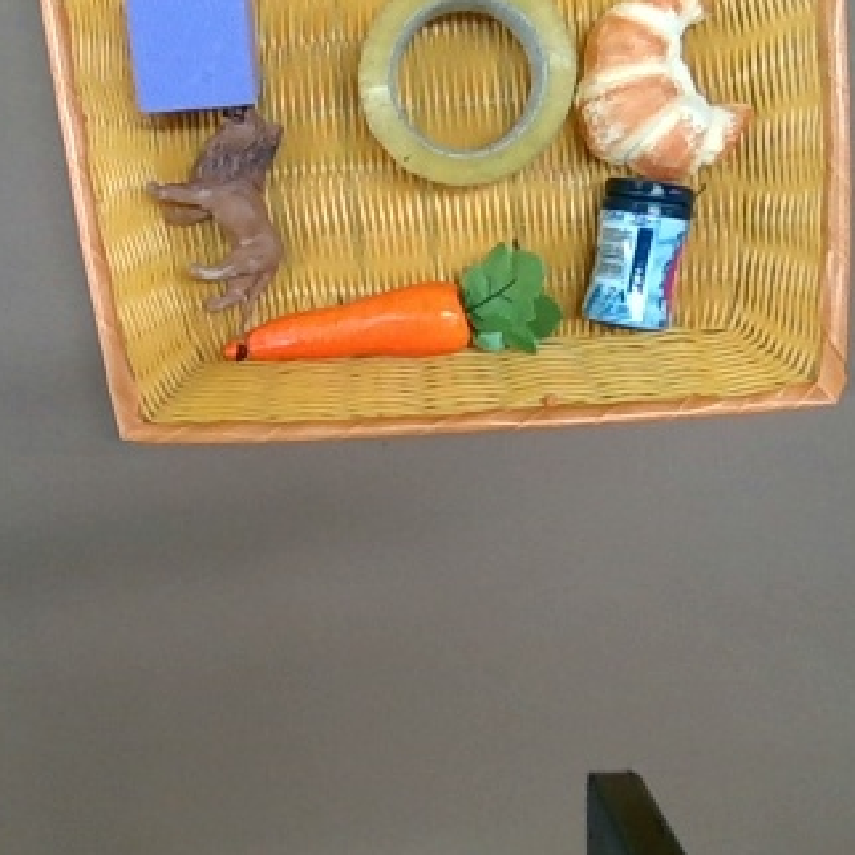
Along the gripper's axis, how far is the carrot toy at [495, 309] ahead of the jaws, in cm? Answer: 41.6cm
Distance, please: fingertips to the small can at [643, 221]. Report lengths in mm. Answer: 443mm
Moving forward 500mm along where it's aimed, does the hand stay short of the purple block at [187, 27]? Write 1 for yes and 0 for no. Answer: 0
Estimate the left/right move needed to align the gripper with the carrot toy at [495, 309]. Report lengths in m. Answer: 0.091m to the right
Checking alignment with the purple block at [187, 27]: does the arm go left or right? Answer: left
